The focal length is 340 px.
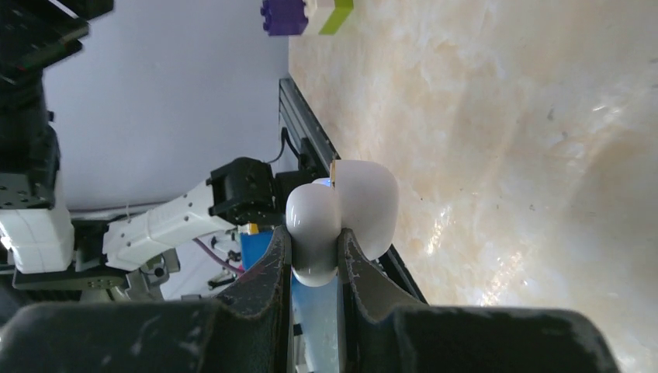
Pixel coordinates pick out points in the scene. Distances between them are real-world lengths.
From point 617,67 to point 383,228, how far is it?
107 millimetres

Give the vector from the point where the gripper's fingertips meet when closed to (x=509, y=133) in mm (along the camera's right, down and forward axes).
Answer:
(99, -50, 27)

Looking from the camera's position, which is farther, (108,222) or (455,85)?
(108,222)

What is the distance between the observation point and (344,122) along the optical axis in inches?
15.72

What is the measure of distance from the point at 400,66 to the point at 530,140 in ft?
0.433

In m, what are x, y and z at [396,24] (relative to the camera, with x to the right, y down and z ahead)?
(0.053, -0.130, 0.264)

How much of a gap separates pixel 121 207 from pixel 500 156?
0.831 m

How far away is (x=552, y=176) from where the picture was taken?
15.6 centimetres

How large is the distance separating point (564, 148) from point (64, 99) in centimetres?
75.6

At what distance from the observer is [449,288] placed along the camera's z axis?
0.803 feet

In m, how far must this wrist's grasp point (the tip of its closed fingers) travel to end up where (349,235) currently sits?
0.024

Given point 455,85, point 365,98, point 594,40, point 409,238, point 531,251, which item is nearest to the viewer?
point 594,40

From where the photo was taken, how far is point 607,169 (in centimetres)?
13.3

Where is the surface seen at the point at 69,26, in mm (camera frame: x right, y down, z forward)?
(-164, -102, 209)

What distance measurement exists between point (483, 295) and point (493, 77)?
13.2 centimetres

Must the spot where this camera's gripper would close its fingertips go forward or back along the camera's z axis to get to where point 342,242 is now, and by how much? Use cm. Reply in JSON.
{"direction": "back", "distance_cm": 2.7}

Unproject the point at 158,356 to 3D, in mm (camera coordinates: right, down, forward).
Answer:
(-16, 15, 31)

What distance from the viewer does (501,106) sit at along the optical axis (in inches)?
7.00

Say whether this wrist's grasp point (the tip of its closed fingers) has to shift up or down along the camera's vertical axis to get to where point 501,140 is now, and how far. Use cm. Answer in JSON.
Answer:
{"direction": "up", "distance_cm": 4.7}

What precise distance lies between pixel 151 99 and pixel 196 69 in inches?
4.24

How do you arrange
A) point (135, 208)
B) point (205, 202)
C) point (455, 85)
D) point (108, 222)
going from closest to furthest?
point (455, 85), point (205, 202), point (108, 222), point (135, 208)

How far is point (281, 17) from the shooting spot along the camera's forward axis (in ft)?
1.119

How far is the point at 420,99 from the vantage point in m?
0.248

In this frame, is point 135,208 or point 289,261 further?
point 135,208

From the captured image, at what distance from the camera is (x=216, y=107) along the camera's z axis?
0.703 metres

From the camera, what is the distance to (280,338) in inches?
2.56

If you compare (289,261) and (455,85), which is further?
(455,85)
